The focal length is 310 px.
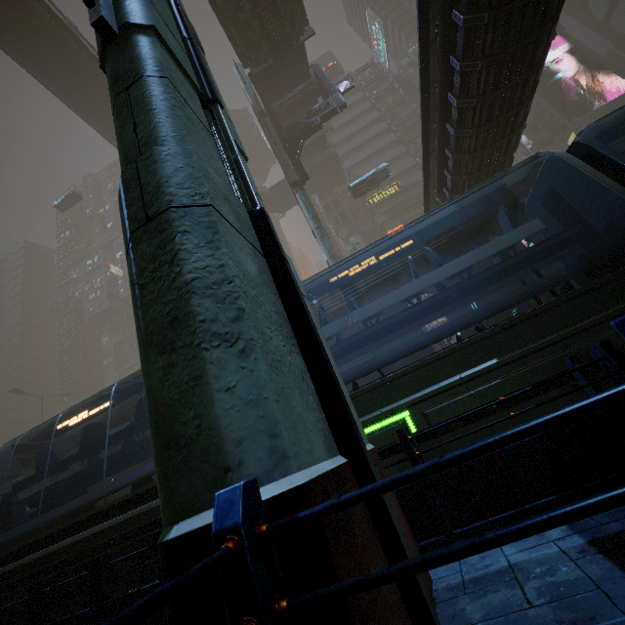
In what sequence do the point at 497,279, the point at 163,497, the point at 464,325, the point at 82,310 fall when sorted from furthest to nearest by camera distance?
the point at 82,310
the point at 497,279
the point at 464,325
the point at 163,497

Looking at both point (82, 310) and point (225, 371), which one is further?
point (82, 310)

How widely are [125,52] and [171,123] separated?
52.8 inches

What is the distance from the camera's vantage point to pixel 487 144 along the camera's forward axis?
13234mm

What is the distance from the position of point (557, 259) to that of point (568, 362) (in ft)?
10.5

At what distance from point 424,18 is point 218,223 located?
1265 cm

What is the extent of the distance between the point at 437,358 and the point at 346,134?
55954 mm

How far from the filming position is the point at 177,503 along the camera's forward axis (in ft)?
4.56

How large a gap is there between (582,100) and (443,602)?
335 ft

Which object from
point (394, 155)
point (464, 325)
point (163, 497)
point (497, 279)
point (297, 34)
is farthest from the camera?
point (394, 155)

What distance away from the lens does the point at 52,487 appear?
7.89 m

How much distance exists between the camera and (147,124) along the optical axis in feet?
8.35

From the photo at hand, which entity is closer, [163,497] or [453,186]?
[163,497]

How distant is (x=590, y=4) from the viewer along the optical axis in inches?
2313

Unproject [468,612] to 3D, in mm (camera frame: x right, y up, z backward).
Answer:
(1113, -2145, -2232)

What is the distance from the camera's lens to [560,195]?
621 centimetres

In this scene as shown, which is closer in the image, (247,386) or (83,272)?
(247,386)

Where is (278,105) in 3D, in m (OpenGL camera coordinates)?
(-3.37, 20.66, -31.27)

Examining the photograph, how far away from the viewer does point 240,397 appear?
1.52 m

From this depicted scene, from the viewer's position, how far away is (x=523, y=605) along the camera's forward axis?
6.78 ft

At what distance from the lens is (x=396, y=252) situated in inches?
239

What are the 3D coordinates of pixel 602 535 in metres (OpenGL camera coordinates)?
(2.29, -1.77, -2.47)

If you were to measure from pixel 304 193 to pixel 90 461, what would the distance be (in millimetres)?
19138
